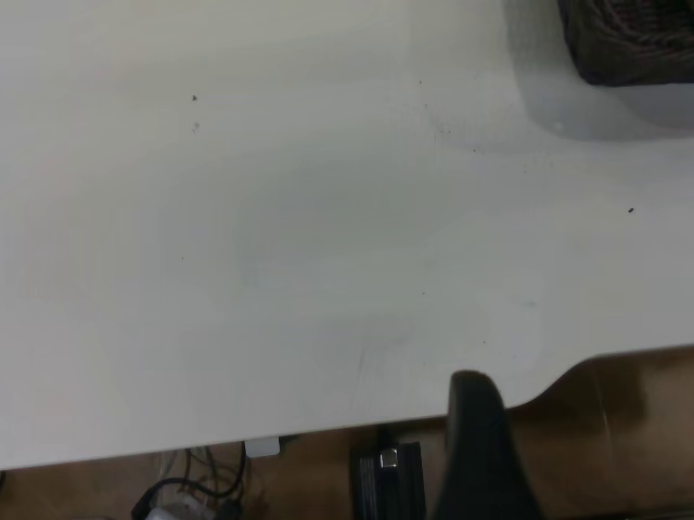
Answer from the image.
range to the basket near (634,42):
35 centimeters.
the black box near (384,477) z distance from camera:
104 centimeters.
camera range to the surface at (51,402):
40 centimeters.
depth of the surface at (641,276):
41 centimeters.
